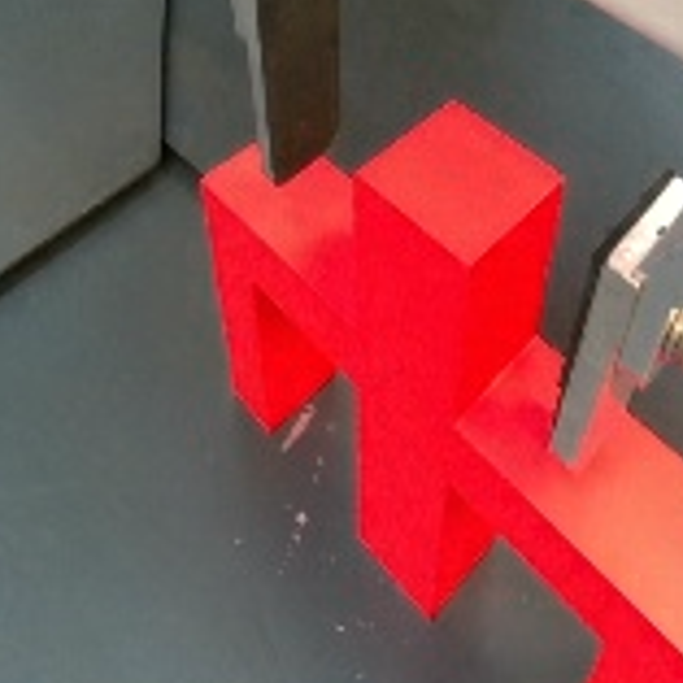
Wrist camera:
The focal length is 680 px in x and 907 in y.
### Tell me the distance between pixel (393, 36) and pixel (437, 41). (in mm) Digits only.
18

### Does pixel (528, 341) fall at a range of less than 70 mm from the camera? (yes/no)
No

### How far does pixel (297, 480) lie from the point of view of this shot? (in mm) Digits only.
222

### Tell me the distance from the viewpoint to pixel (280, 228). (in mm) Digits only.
183

